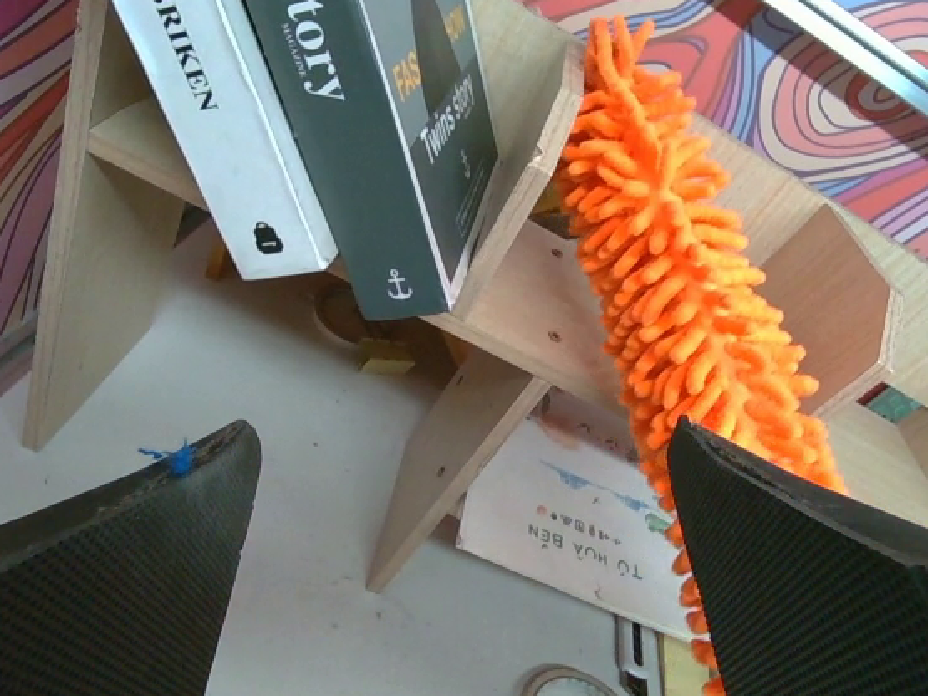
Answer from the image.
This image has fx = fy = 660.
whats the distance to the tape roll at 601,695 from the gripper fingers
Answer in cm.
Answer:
Looks like 43.6 centimetres.
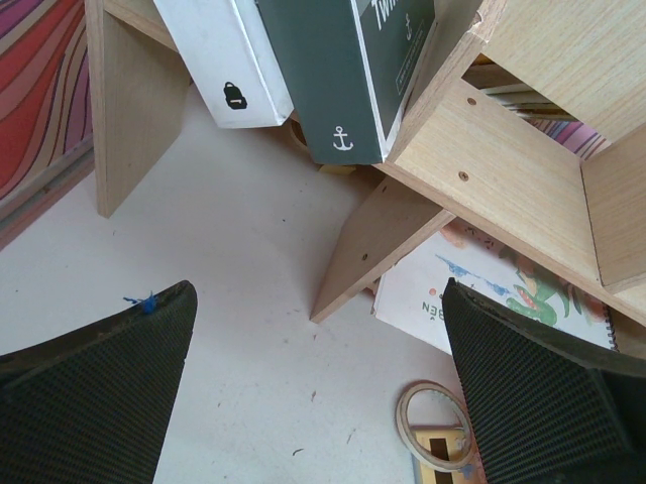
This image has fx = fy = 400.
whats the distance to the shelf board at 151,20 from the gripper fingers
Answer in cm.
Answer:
Looks like 18.4 centimetres.
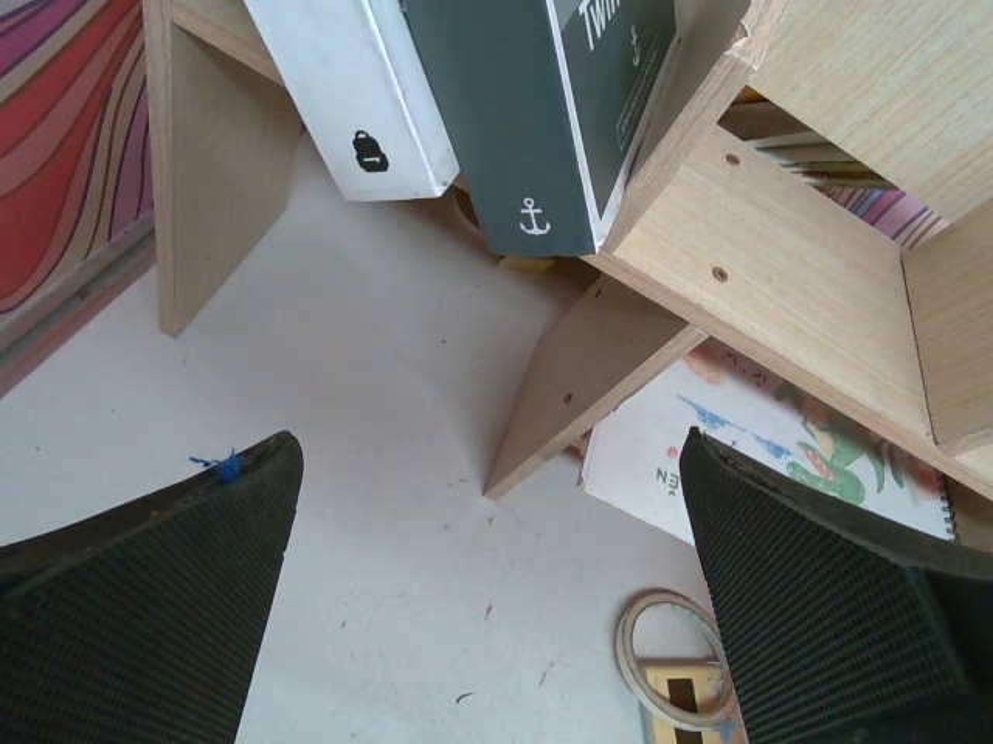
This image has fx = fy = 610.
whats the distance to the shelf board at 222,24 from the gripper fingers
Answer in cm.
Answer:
Looks like 18.9 centimetres.
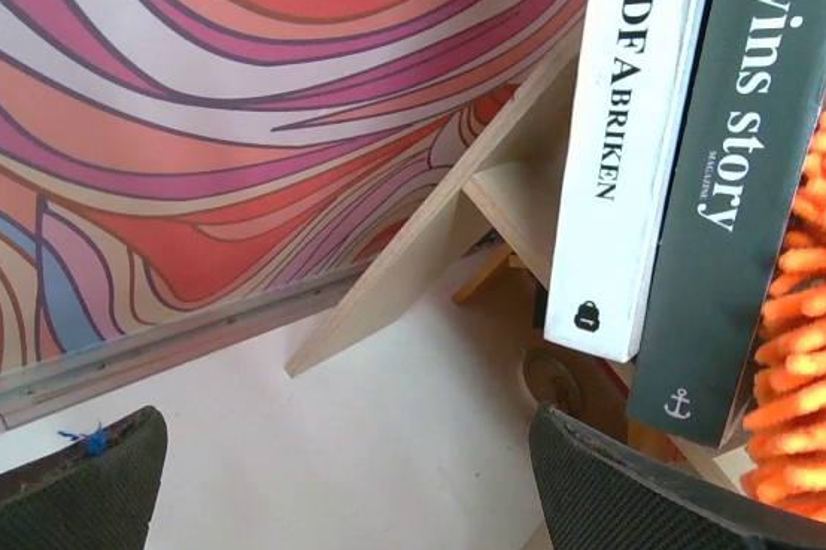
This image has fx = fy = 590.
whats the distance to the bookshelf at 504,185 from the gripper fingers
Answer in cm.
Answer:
Looks like 21.8 centimetres.
